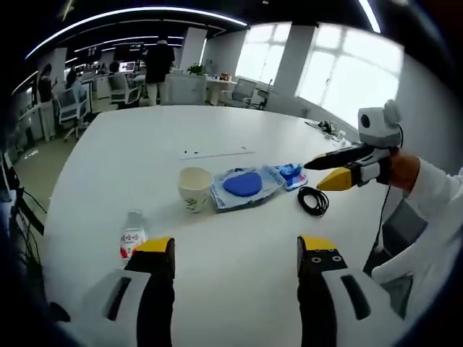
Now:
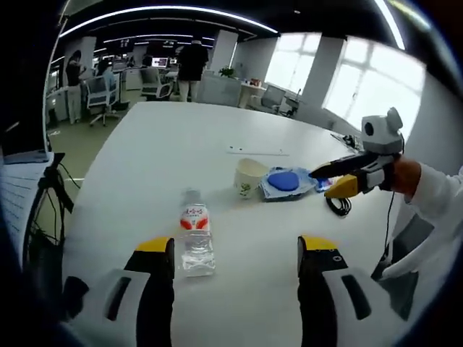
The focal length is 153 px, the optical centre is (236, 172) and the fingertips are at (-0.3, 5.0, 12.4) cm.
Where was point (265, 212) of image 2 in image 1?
[220, 225]
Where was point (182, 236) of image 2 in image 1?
[121, 264]
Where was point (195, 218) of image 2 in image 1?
[130, 245]
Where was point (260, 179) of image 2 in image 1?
[208, 189]
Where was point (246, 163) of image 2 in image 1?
[190, 173]
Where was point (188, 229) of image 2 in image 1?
[125, 258]
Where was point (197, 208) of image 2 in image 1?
[132, 234]
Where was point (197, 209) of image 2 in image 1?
[132, 235]
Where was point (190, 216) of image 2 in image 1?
[126, 243]
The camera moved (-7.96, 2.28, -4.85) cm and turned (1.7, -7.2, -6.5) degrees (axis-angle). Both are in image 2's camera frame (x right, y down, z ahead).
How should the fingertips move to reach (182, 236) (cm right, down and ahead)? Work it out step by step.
Same point in image 1: (121, 264)
Lens distortion: too large to triangulate
Estimated depth ≈ 21.0 cm
Right of the camera ≈ -8.2 cm
Down from the camera ≈ 9.8 cm
Offset = (right, down, depth) - fingertips = (-8.2, 9.8, 21.0) - (-0.3, 5.0, 12.4) = (-7.9, 4.8, 8.6) cm
Is that point where the fingertips would close? no
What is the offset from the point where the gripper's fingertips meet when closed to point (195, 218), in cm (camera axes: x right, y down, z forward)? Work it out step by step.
Same point in image 1: (130, 245)
Lens distortion: too large to triangulate
Estimated depth ≈ 23.1 cm
Right of the camera ≈ -6.5 cm
Down from the camera ≈ 7.5 cm
Offset = (right, down, depth) - fingertips = (-6.5, 7.5, 23.1) - (-0.3, 5.0, 12.4) = (-6.2, 2.5, 10.7) cm
Is that point where the fingertips would close? no
